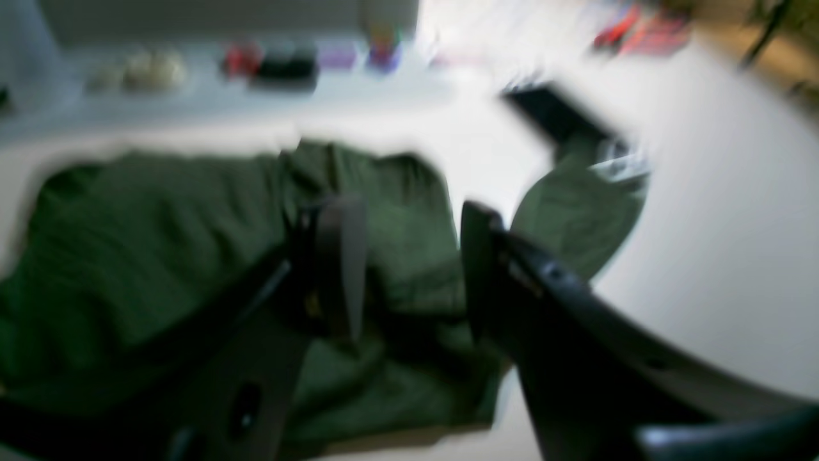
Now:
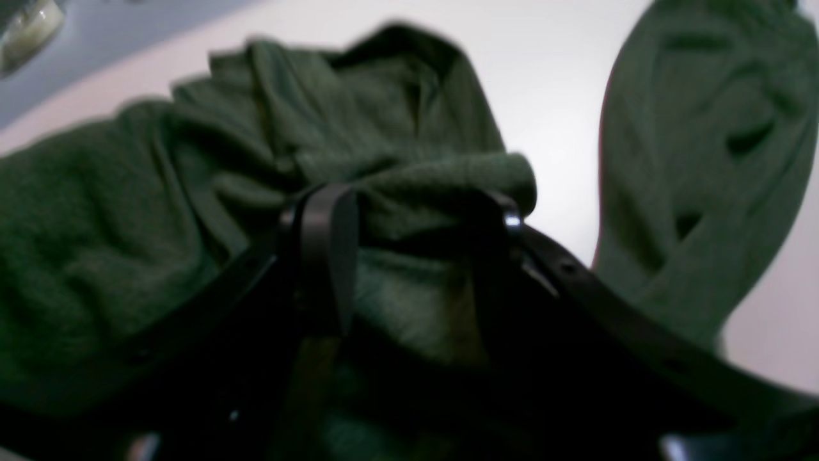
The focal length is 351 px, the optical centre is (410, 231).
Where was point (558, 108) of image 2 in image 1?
[484, 182]
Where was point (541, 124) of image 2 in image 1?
[472, 188]
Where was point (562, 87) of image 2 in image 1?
[488, 170]
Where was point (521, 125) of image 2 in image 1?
[460, 187]
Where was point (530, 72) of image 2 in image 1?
[472, 158]
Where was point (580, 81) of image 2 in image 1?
[499, 169]
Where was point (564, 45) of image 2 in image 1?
[495, 147]
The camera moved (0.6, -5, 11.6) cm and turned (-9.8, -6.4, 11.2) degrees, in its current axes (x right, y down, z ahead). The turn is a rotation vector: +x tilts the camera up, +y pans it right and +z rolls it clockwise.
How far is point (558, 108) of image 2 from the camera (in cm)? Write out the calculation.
Match in image 1: (484, 182)
Lens distortion: small
Corrected for the turn = (484, 182) rotated by (9.8, 6.4, -11.2) degrees = (512, 98)
Shift in x = 512 - 558 = -46 px
Pixels from centre = 512 - 410 = 102 px
Depth = (focal length * move right - pixels from centre * move ahead) / shift = (351 * 0.6 - 102 * 11.6) / (-46) = (210.6 - 1183.2) / (-46) = -972.6 / (-46) = 21.1 cm
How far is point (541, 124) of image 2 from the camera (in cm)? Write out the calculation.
Match in image 1: (472, 188)
Lens distortion: small
Corrected for the turn = (472, 188) rotated by (9.8, 6.4, -11.2) degrees = (500, 107)
Shift in x = 500 - 541 = -41 px
Pixels from centre = 500 - 410 = 90 px
Depth = (focal length * move right - pixels from centre * move ahead) / shift = (351 * 0.6 - 90 * 11.6) / (-41) = (210.6 - 1044) / (-41) = -833.4 / (-41) = 20.3 cm
